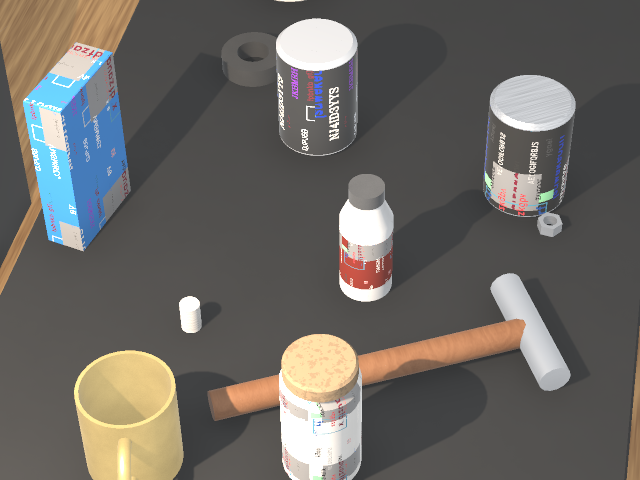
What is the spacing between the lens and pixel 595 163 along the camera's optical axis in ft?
4.890

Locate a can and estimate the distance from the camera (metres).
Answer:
[317, 86], 1.439 metres

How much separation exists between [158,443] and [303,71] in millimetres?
395

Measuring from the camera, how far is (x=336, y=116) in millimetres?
1469

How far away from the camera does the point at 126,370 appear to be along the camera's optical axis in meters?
1.235

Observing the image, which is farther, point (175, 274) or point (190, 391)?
point (175, 274)

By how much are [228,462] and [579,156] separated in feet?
1.547

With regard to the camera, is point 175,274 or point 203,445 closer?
point 203,445

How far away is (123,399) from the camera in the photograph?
1.258 meters

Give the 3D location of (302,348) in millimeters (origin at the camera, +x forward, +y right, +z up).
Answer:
(1172, -13, -79)

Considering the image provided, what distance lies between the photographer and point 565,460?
1248 mm

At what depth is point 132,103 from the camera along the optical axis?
156.1 cm

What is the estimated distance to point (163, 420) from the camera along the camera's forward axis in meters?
1.187

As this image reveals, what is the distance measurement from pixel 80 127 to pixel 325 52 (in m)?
0.237

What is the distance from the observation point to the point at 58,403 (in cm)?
129.5

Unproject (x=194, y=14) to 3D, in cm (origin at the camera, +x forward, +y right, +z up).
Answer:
(166.1, -13.0, 23.3)

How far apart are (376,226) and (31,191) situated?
4.316 ft
